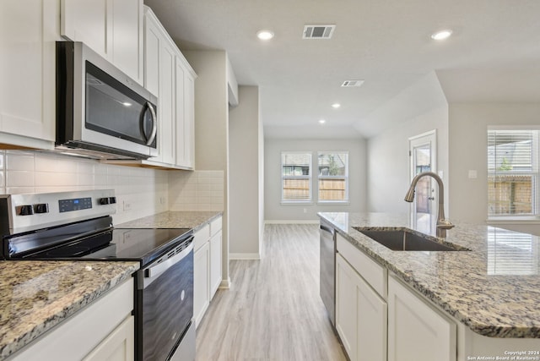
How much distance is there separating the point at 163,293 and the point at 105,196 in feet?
2.66

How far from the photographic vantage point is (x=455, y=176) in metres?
4.22

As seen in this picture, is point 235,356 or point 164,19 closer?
point 235,356

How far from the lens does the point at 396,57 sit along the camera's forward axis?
3.28 meters

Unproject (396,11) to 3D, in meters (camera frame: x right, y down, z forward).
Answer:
(1.08, -1.43, 2.33)

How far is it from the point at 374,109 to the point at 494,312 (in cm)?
564

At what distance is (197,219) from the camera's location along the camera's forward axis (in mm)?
2344

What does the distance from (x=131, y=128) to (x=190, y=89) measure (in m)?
1.45

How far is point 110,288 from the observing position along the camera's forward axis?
930mm

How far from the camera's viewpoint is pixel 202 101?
3.06 meters

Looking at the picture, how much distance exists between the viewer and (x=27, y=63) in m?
0.97

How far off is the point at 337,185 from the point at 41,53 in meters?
7.61

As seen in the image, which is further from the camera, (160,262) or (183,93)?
(183,93)

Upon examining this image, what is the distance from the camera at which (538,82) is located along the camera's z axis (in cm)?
388

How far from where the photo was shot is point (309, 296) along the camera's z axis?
2.89 metres

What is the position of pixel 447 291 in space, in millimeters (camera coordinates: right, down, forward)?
(505, 314, 783)

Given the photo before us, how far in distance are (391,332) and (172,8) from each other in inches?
106

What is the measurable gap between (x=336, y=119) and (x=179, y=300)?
5.97 m

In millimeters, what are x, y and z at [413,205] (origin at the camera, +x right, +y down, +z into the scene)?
(2770, 474, 5332)

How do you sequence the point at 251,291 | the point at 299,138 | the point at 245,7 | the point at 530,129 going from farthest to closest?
the point at 299,138 > the point at 530,129 > the point at 251,291 > the point at 245,7

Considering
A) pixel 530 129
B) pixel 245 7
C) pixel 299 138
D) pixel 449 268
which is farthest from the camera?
pixel 299 138

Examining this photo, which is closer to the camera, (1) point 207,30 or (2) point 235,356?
(2) point 235,356

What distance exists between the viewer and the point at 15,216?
3.66ft
